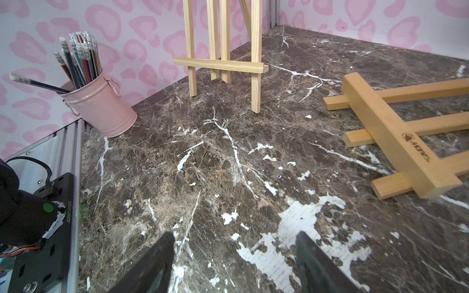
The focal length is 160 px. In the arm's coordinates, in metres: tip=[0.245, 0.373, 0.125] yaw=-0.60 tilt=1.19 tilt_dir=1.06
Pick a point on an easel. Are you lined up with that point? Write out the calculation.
Easel: at (416, 178)
Going straight down, the gripper lands at: (257, 269)
Error right in the picture ≈ 0.176 m
Error up in the picture ≈ 0.067 m
Picture right, in the arm's axes = (cos(yaw), sin(yaw)) = (cos(-0.60), sin(-0.60)) = (0.825, -0.565)
Picture up, in the arm's axes = (-sin(yaw), cos(yaw)) = (0.565, 0.825)
Move = error right · picture right + error up · picture up = 0.176 · (0.825, -0.565) + 0.067 · (0.565, 0.825) = (0.183, -0.044) m
New position = tip + move = (0.245, 0.373) + (0.183, -0.044) = (0.428, 0.329) m
Distance to move = √(0.183² + (-0.044)²) = 0.188 m
Lined up (within 0.02 m)? 0.188 ≥ 0.02, so no
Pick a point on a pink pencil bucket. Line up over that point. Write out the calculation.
Pink pencil bucket: at (96, 102)
Going straight down, the gripper lands at: (257, 269)
Error right in the picture ≈ -0.293 m
Error up in the picture ≈ 0.258 m
Picture right, in the arm's axes = (cos(yaw), sin(yaw)) = (cos(-0.60), sin(-0.60)) = (0.825, -0.565)
Picture up, in the arm's axes = (-sin(yaw), cos(yaw)) = (0.565, 0.825)
Move = error right · picture right + error up · picture up = -0.293 · (0.825, -0.565) + 0.258 · (0.565, 0.825) = (-0.096, 0.378) m
New position = tip + move = (0.245, 0.373) + (-0.096, 0.378) = (0.149, 0.751) m
Distance to move = √((-0.096)² + 0.378²) = 0.390 m
Already lined up (within 0.02 m)? 0.390 ≥ 0.02, so no
